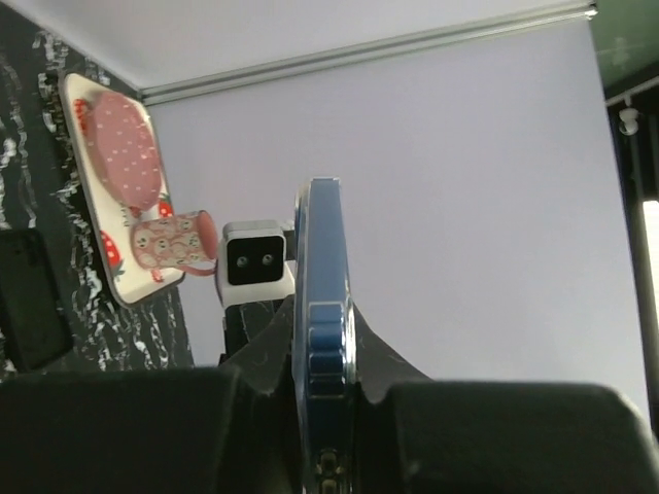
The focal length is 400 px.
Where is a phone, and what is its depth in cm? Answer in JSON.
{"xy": [35, 326], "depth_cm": 43.4}
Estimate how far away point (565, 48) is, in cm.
82.1
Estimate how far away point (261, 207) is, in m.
0.873
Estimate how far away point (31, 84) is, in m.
0.502
